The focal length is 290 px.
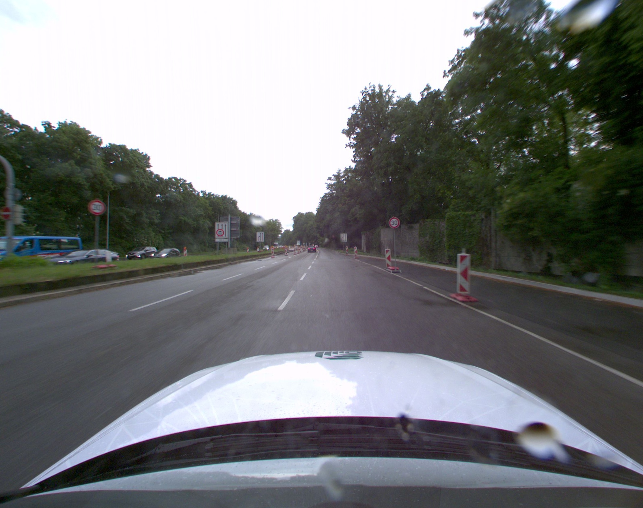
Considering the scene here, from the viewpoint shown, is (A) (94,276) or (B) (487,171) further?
(B) (487,171)

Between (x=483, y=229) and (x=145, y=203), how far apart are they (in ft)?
175

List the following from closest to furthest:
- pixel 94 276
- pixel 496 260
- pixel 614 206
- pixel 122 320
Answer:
pixel 122 320 < pixel 614 206 < pixel 94 276 < pixel 496 260

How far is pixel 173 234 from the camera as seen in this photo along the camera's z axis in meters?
57.8

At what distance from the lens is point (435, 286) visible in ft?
33.2

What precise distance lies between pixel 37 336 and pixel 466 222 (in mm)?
21859

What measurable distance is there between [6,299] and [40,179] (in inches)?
1261

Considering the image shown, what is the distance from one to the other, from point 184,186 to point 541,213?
60723 millimetres

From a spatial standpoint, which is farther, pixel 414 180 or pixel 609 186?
pixel 414 180

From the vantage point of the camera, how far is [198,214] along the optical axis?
57.1m

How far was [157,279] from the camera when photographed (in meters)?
14.2

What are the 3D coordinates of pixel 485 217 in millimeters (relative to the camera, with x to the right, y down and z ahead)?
(11281, -2484, 18999)

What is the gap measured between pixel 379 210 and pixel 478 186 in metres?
18.9

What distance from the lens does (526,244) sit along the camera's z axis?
15490mm

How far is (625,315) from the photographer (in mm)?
5527

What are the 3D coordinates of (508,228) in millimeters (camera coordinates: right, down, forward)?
(7053, -935, 10399)

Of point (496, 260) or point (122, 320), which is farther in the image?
point (496, 260)

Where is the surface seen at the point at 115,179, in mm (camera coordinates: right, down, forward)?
(-27040, -9747, 38868)

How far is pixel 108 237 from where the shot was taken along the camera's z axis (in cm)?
4312

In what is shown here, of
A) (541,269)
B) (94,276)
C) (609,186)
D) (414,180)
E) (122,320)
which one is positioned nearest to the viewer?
(122,320)

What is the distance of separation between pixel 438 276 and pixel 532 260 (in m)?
6.70

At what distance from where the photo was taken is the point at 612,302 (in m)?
6.68

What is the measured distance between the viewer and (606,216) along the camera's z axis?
8528mm
